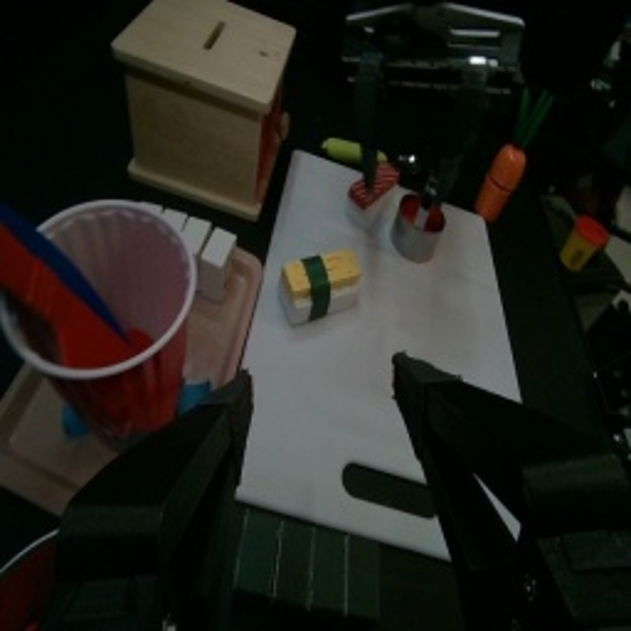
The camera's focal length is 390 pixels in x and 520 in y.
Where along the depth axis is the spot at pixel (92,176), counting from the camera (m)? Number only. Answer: 0.413
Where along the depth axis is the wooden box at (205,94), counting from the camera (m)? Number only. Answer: 0.373
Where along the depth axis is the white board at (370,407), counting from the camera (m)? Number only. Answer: 0.341
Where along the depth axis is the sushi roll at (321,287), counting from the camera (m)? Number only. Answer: 0.352
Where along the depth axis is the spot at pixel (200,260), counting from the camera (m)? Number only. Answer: 0.333
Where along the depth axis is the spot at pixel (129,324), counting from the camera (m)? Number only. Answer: 0.288
